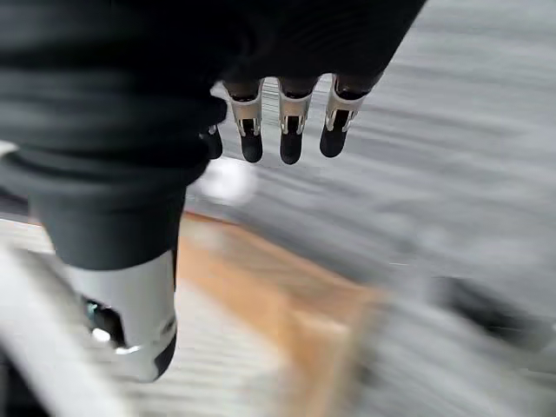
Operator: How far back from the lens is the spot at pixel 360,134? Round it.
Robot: Estimated at 60 centimeters.
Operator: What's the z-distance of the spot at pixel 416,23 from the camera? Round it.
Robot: Looks like 59 centimeters.
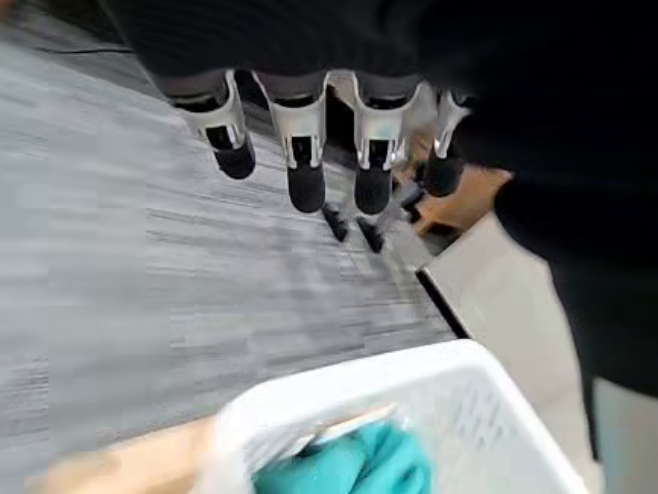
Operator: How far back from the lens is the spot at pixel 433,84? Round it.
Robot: Estimated at 7 centimeters.
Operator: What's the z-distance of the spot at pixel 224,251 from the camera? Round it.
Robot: Looks like 101 centimeters.
